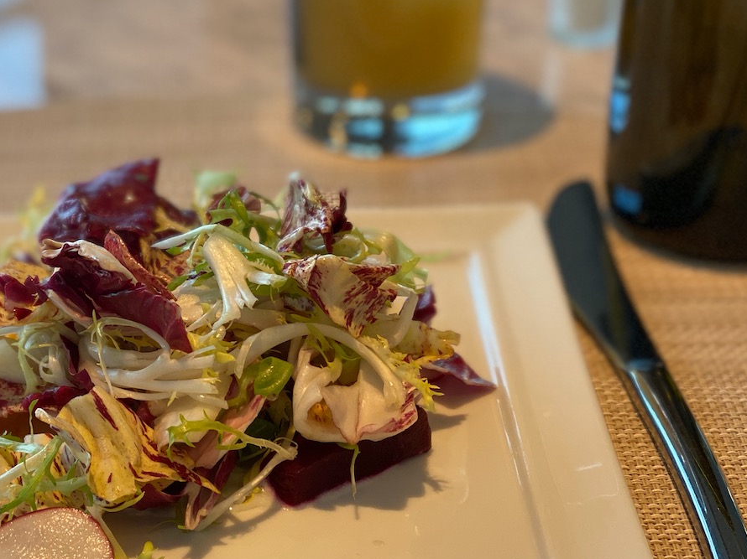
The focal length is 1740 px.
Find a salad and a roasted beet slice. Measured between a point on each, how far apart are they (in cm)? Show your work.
Salad: at (154, 380), depth ≈ 47.7 cm
Roasted beet slice: at (339, 463), depth ≈ 47.8 cm
Offset in the image plane ≈ 5.6 cm
Depth offset = 47.8 - 47.7 = 0.1 cm
Total distance = √(offset in the image plane² + depth offset²) = √(5.6² + 0.1²) = 5.6 cm
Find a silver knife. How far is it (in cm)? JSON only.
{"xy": [676, 450], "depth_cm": 50.4}
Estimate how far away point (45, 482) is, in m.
0.47
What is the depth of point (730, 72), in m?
0.56
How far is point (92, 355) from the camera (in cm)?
48.8
